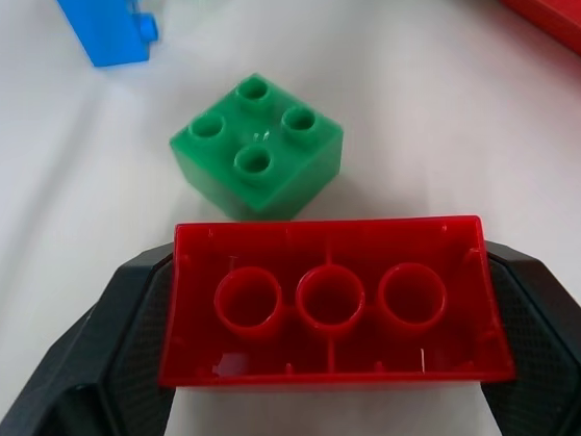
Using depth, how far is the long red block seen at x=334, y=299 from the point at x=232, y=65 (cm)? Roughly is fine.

Taking depth into account, the long red block seen at x=334, y=299 and the point at x=232, y=65 are 11 cm apart.

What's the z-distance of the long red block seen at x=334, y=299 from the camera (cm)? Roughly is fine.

In camera coordinates, the long red block seen at x=334, y=299 has a depth of 8 cm.

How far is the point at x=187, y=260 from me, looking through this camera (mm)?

The point at x=187, y=260 has a depth from the camera of 80 mm.

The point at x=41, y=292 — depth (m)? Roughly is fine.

The distance between the lens and the point at x=41, y=292 is 0.11 m.

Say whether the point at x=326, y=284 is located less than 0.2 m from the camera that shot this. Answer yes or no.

yes

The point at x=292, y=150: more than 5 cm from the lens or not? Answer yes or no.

yes

